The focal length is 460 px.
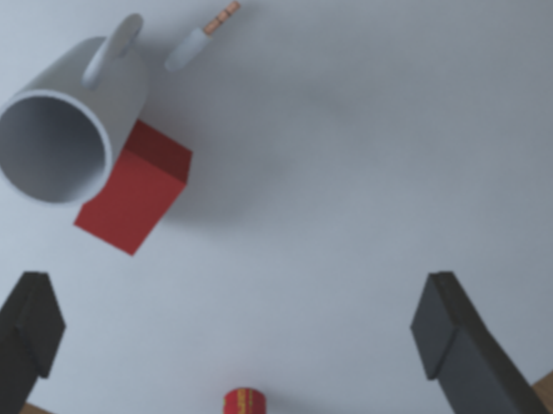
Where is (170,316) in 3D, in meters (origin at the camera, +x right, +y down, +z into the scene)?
(-0.105, 0.110, 0.446)

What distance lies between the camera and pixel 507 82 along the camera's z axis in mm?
330

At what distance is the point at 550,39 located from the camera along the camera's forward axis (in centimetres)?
31.0

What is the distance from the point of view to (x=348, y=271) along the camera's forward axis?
1.400 feet

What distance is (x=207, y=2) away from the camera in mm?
288

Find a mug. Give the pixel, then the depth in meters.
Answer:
[57, 133], 0.285 meters

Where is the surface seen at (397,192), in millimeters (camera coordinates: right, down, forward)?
(101, -14, 381)

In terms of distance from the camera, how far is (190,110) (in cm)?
33.0

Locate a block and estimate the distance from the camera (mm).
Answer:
(137, 188), 305 mm

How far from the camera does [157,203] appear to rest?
1.027 ft

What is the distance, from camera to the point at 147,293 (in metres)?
0.43

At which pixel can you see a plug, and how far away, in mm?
[197, 40], 290 mm

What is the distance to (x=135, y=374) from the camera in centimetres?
49.9
